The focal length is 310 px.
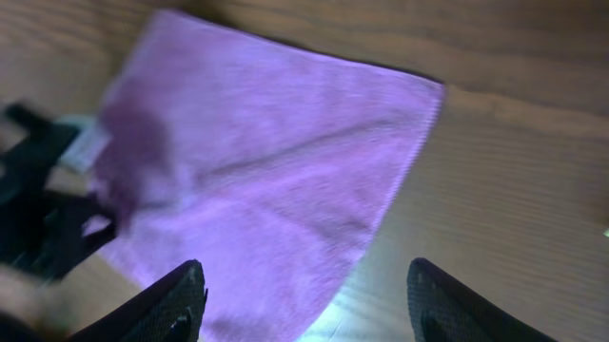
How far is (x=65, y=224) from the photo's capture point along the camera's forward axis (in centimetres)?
23.0

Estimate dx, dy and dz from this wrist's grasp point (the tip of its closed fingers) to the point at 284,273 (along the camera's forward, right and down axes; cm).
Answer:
(18.5, -1.5, 5.9)

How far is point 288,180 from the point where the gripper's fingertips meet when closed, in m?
0.167

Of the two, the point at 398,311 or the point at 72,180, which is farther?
the point at 72,180

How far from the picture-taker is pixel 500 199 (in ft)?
0.705

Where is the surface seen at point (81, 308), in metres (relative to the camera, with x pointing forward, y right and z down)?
(0.386, -0.278, 0.175)

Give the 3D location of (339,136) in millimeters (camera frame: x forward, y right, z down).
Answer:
(242, 29, -26)

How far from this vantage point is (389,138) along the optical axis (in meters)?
0.229

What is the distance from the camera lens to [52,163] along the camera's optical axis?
0.237 meters

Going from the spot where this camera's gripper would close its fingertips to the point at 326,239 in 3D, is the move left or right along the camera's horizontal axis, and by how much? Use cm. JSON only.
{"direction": "right", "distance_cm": 2.1}

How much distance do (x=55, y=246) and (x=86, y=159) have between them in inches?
2.85

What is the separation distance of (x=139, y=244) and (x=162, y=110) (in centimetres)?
14.8

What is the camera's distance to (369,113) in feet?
0.759

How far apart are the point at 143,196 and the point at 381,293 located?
24.9 cm

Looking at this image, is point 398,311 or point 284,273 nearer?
point 398,311

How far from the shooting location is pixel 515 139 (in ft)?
0.676

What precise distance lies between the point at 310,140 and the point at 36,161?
0.693 feet

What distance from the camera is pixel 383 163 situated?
234 mm

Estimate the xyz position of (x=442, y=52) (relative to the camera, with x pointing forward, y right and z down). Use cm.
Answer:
(21.1, 9.7, -8.1)

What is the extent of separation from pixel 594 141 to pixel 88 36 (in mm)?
431

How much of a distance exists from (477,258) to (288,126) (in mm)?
175

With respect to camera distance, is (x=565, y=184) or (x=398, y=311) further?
(x=398, y=311)

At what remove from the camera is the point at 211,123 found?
10.87 inches

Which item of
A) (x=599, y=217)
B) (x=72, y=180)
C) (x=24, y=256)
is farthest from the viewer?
(x=72, y=180)

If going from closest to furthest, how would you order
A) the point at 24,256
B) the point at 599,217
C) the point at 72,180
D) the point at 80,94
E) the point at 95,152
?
the point at 599,217 < the point at 24,256 < the point at 95,152 < the point at 80,94 < the point at 72,180

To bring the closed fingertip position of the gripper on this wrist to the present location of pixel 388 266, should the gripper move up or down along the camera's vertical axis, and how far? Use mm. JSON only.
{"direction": "down", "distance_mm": 44}

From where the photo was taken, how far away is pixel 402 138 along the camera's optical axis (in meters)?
0.227
